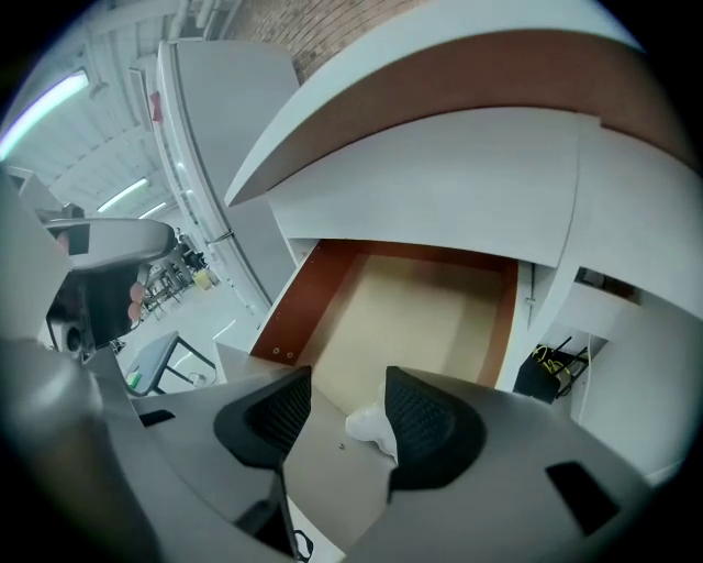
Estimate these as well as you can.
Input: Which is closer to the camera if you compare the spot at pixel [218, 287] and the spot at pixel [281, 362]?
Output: Looks like the spot at pixel [281, 362].
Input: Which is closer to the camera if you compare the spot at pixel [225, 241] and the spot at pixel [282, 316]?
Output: Looks like the spot at pixel [282, 316].
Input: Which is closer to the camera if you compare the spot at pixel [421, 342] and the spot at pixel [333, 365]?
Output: Looks like the spot at pixel [421, 342].
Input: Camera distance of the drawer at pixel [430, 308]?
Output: 9.3 in from the camera.
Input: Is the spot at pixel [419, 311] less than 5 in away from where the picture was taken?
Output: No.
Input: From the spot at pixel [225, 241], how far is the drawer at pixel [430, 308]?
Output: Roughly 22.8 in in a straight line.
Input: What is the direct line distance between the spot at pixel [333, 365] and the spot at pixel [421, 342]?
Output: My estimate is 5.6 in.
